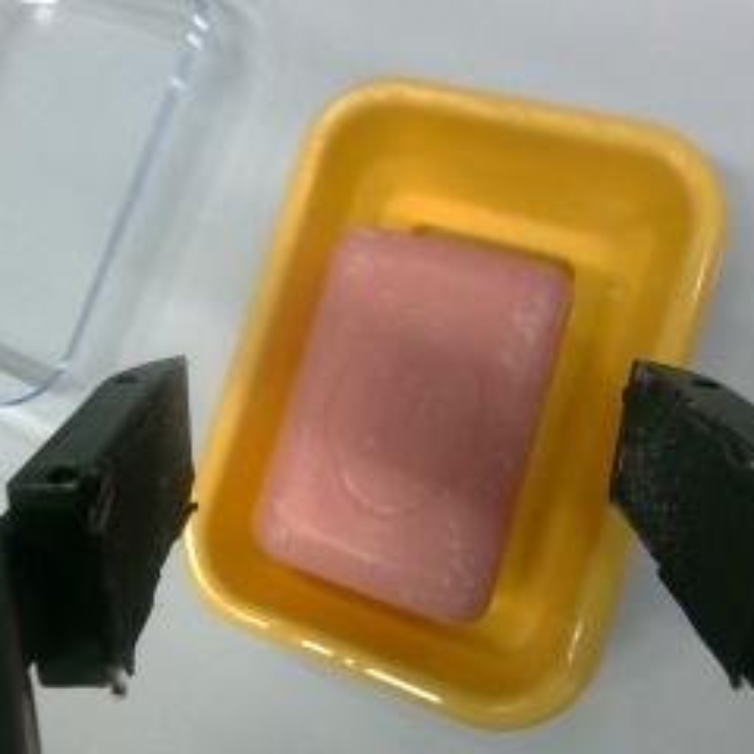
The true length of the pink soap, not its pixel size, is 7.8cm.
The real-world width of the pink soap is close to 5.1cm.
